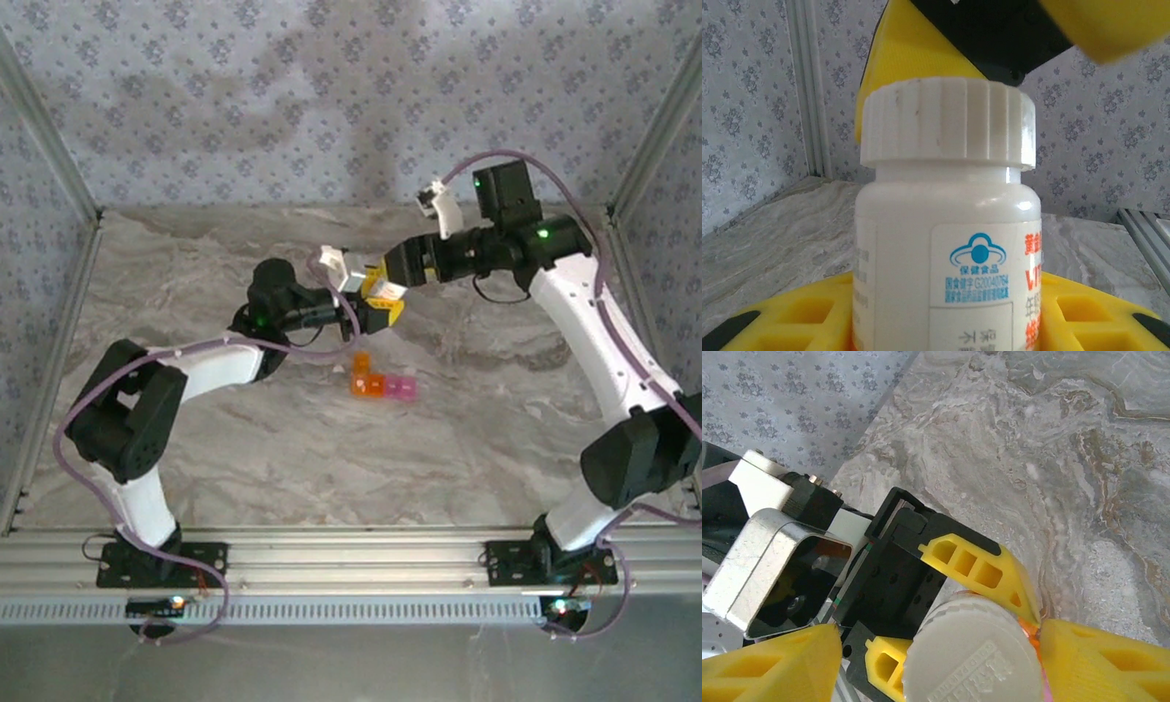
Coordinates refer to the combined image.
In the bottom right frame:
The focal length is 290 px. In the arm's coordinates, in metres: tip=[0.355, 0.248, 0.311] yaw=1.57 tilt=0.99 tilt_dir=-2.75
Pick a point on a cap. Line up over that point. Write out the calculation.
Cap: at (972, 662)
Spot straight below the gripper: (940, 634)
Gap right in the picture: about 0.013 m
Gap up in the picture: about -0.008 m
Picture right, in the arm's axes = (cos(yaw), sin(yaw)) = (cos(1.57), sin(1.57)) = (0.001, 1.000)
Picture up, in the arm's axes = (-sin(yaw), cos(yaw)) = (-1.000, 0.001)
Move = gap right * picture right + gap up * picture up = 0.013 * (0.001, 1.000) + (-0.008) * (-1.000, 0.001) = (0.008, 0.013) m
New position = tip + move = (0.355, 0.248) + (0.008, 0.013) = (0.363, 0.261) m
Length of the move = sqrt(0.008^2 + 0.013^2) = 0.015 m
Lined up before moving (within 0.02 m)? 0.015 < 0.02, so yes
